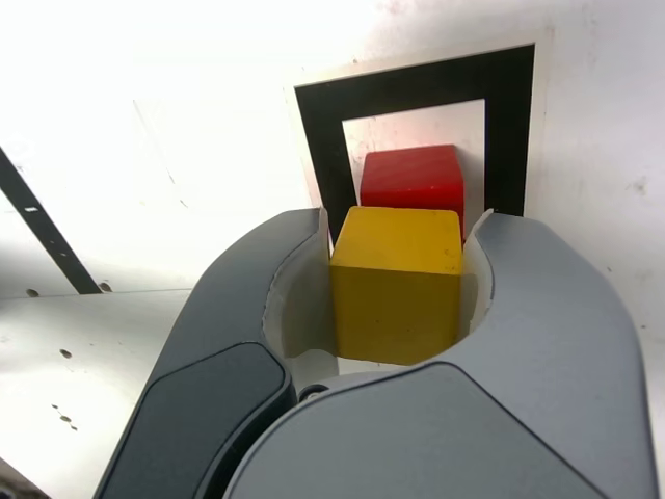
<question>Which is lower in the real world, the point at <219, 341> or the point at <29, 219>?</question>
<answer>The point at <29, 219></answer>
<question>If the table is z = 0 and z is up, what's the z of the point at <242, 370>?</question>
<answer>13.9 cm</answer>
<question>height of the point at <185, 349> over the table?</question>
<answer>13.5 cm</answer>
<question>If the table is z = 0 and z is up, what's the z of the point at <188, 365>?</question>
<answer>13.9 cm</answer>
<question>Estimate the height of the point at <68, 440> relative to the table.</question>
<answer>0.0 cm</answer>
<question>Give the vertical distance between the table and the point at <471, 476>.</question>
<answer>15.5 cm</answer>
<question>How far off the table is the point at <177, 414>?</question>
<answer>14.8 cm</answer>
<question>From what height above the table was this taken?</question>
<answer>18.1 cm</answer>
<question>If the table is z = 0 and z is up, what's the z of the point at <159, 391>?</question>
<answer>14.4 cm</answer>
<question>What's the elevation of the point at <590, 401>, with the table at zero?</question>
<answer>14.3 cm</answer>
